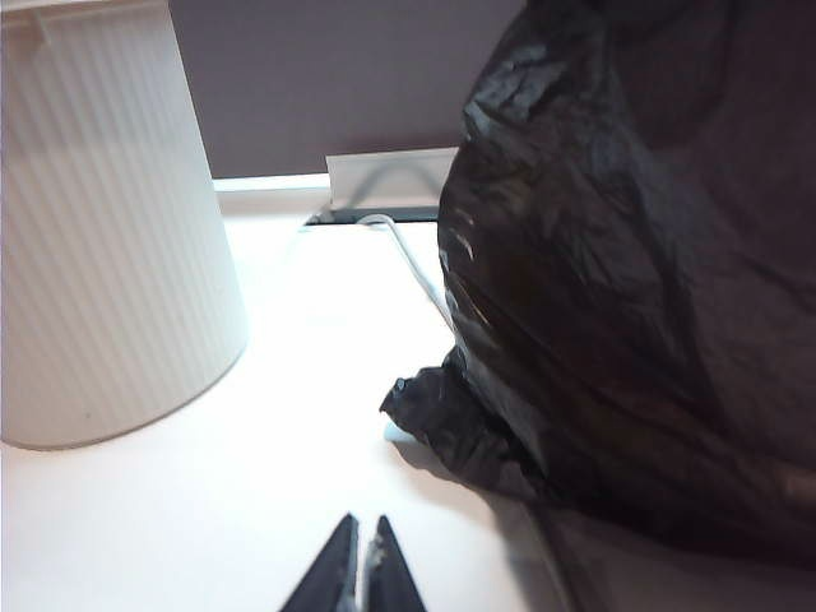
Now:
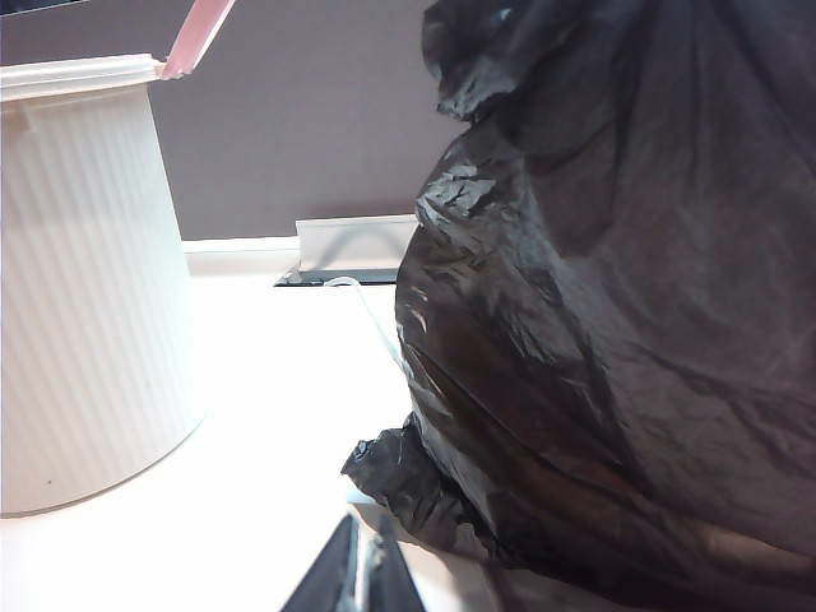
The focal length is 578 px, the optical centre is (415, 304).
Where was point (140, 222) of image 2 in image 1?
[167, 148]
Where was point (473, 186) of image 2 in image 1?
[537, 76]
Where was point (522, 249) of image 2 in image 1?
[594, 150]
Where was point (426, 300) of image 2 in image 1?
[473, 223]
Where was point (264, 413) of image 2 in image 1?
[298, 351]
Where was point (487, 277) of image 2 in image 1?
[545, 193]
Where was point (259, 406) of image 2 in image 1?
[293, 343]
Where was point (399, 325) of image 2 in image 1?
[443, 252]
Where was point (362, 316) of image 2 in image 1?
[397, 255]
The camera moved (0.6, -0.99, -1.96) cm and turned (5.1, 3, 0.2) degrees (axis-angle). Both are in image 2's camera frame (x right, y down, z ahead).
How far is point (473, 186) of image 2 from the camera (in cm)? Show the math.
Same point in image 1: (537, 76)
Lens distortion: small
Without the rotation = (537, 76) rotated by (-5.1, -3, -0.2) degrees = (502, 135)
Shift in y = 135 − 186 = -51 px
Pixels from centre = 135 − 304 = -169 px
Depth = (focal length × move down − pixels from centre × move ahead) / shift = (578 × (-0.99) − (-169) × (-1.96)) / (-51) = (-572.22 − 331.24) / (-51) = -903.46 / (-51) = 17.7 cm
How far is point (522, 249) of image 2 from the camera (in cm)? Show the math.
Same point in image 1: (594, 150)
Lens distortion: small
Without the rotation = (594, 150) rotated by (-5.1, -3, -0.2) degrees = (558, 205)
Shift in y = 205 − 249 = -44 px
Pixels from centre = 205 − 304 = -99 px
Depth = (focal length × move down − pixels from centre × move ahead) / shift = (578 × (-0.99) − (-99) × (-1.96)) / (-44) = (-572.22 − 194.04) / (-44) = -766.26 / (-44) = 17.4 cm
